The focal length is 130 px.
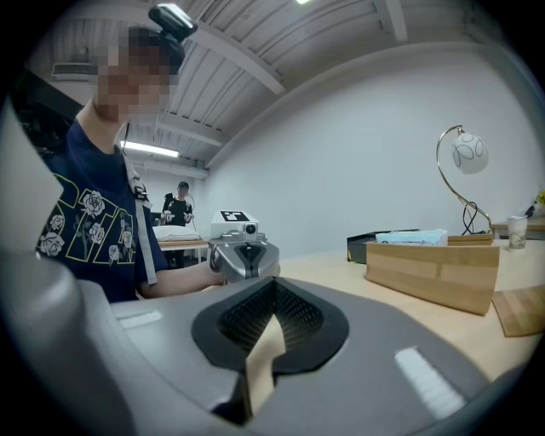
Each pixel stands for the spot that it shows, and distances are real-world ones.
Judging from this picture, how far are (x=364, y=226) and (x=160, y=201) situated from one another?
4.984 metres

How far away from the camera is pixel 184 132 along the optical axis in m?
2.246

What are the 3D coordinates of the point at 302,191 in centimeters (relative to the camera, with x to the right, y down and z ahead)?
(33.8, -26.5, 147.1)

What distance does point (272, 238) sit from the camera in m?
1.774

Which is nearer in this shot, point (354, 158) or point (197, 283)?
point (197, 283)

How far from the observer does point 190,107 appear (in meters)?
1.930

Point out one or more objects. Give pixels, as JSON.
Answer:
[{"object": "lamp", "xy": [467, 153]}, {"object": "tissue pack", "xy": [413, 237]}, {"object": "box", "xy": [434, 271]}]

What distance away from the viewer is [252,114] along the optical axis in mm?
2044

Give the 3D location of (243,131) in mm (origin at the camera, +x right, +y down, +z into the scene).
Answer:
(-626, -1668, 2302)

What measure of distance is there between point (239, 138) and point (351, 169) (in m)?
2.299

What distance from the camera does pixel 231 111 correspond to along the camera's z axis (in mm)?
2217

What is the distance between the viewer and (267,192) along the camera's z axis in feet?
6.085

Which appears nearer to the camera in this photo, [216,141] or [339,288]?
[339,288]

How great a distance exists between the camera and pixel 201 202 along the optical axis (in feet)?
12.643

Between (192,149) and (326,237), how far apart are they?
14.070 feet

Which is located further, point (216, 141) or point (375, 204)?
point (216, 141)

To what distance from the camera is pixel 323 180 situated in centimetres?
130.5

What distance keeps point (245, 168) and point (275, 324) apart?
2372 mm
